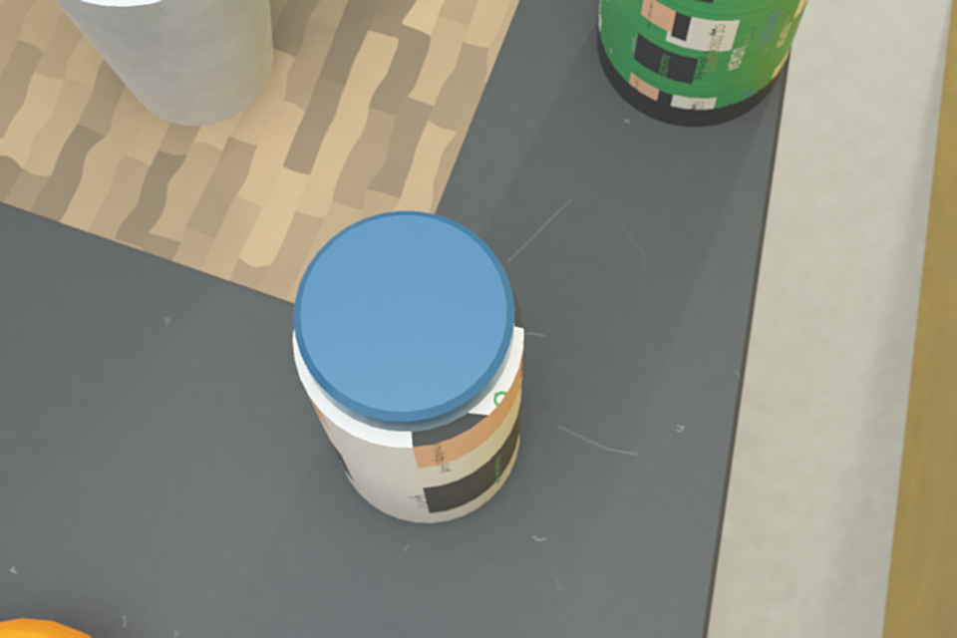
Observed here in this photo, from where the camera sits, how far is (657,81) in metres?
0.524

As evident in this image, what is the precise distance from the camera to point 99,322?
1.745ft

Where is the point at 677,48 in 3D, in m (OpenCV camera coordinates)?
(0.064, -0.087, 0.498)

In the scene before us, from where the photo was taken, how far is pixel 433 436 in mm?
397

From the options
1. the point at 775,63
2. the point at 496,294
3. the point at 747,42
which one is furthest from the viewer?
the point at 775,63

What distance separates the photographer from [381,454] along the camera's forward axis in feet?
1.344

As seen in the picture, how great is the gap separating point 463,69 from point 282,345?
0.120 metres

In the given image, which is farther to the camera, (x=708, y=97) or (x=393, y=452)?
(x=708, y=97)

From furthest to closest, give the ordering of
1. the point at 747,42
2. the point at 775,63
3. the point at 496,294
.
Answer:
the point at 775,63
the point at 747,42
the point at 496,294

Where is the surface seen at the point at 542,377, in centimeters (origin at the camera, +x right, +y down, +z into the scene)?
(2.2, 2.0, 52.3)

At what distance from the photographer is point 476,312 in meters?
0.387

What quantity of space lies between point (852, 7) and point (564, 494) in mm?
857

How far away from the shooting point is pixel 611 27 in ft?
1.714

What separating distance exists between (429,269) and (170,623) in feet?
0.586

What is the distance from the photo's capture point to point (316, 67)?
558mm

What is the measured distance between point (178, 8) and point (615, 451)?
19.9cm

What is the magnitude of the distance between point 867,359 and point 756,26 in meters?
0.730

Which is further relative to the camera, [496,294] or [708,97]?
[708,97]

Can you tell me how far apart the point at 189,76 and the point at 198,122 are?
44 millimetres

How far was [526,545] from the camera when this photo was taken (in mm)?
506

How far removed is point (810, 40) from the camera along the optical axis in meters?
1.252

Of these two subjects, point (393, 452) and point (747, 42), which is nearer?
point (393, 452)

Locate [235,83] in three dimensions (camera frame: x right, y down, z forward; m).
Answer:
(-0.083, -0.080, 0.528)
